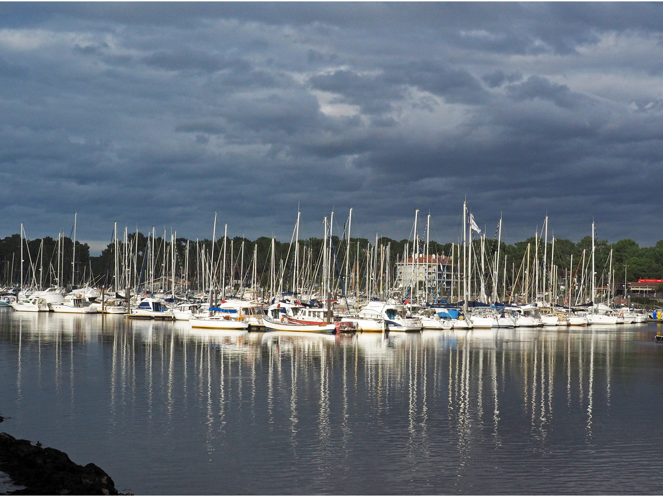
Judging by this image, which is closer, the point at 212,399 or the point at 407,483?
the point at 407,483

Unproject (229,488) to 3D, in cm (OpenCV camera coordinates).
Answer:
(-307, 726, 2327)

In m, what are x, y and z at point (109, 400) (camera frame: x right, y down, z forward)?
(-10.86, 7.45, 38.01)

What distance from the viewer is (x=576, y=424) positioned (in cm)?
3330

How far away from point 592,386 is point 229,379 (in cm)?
2176

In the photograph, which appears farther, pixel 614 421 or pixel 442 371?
pixel 442 371

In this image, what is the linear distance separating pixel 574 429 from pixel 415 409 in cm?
761

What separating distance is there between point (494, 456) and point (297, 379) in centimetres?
2060

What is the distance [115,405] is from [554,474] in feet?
69.2

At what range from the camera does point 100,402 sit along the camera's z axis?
3727cm

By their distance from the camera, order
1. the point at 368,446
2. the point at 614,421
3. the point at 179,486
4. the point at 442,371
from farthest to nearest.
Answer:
the point at 442,371, the point at 614,421, the point at 368,446, the point at 179,486

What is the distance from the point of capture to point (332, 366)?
174ft

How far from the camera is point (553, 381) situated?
47594 mm

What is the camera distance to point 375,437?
30.1 meters

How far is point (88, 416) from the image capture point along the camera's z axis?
33740mm

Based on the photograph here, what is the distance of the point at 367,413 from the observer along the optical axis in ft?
116

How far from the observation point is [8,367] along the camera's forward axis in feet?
165

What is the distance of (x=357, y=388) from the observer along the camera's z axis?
43255 millimetres

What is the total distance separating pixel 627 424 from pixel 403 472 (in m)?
13.5

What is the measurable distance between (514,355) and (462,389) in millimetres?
22462

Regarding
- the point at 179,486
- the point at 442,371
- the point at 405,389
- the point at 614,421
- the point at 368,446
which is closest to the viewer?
the point at 179,486

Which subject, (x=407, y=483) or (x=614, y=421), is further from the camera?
(x=614, y=421)

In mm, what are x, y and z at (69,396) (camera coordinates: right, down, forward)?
(-13126, 7438, 39070)
